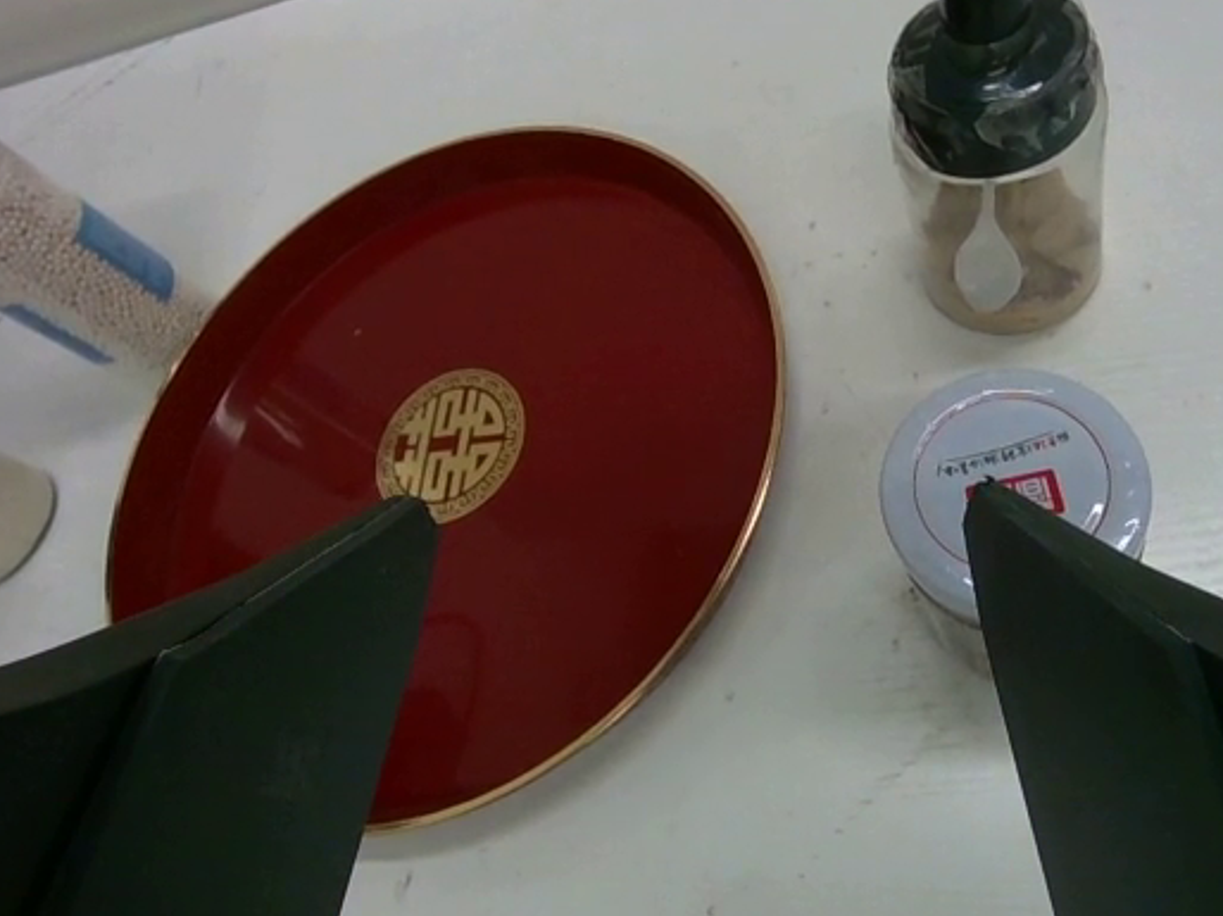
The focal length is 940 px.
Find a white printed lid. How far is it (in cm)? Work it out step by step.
Pixel: (1038, 431)
Endpoints: (891, 532), (1133, 433)
Size in pixels = sqrt((1133 - 891)^2 + (532 - 433)^2) = 261 px
Physical size ≈ 5.9 cm
Distance from the camera = focal length * physical size / size in pixels = 940 * 5.9 / 261 = 21.2 cm
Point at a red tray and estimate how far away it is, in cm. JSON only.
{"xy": [519, 334], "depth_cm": 40.6}
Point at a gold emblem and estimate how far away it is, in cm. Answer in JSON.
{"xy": [450, 443], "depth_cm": 39.0}
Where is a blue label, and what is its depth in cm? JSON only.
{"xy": [101, 234], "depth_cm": 40.6}
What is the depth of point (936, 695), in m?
0.289
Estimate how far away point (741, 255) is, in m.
0.371
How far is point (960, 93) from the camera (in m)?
0.254
